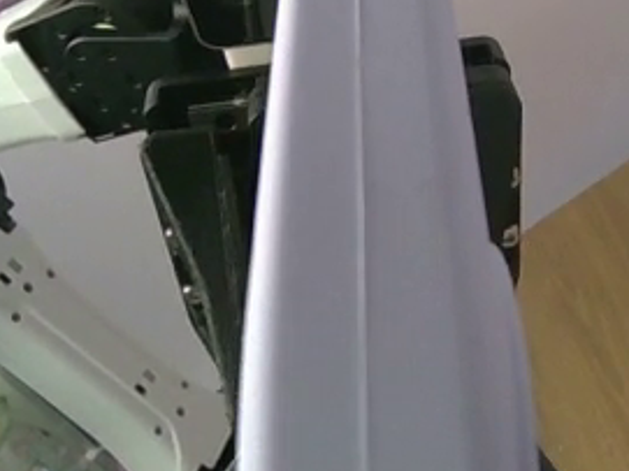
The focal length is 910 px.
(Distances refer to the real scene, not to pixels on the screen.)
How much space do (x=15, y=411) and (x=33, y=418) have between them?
0.78 inches

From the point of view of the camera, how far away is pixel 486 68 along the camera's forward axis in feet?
0.775

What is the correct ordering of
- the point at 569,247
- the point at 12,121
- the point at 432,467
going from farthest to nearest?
the point at 569,247 → the point at 12,121 → the point at 432,467

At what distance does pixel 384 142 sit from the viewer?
2.62 inches

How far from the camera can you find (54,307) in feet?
1.800

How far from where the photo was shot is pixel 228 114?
0.245m

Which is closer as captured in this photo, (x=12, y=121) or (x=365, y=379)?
(x=365, y=379)

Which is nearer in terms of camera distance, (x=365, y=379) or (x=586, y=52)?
(x=365, y=379)

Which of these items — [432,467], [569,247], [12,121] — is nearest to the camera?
[432,467]

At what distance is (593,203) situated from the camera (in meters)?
0.782

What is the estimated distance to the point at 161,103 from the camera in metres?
0.245

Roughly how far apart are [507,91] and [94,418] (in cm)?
40.7

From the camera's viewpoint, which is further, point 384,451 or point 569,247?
point 569,247

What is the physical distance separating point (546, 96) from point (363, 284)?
0.801 meters

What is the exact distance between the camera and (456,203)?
0.064 m

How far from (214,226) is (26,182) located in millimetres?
688

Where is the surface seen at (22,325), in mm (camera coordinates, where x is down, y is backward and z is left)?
(49, -532, 163)

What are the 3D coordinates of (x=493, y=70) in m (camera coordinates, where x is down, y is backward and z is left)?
(-0.043, -0.233, -0.047)

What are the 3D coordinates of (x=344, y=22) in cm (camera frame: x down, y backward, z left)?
(-1.8, -7.5, -0.3)

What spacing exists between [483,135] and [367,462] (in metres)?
0.175

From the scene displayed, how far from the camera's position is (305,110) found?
0.227ft

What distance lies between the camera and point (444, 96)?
2.78 inches
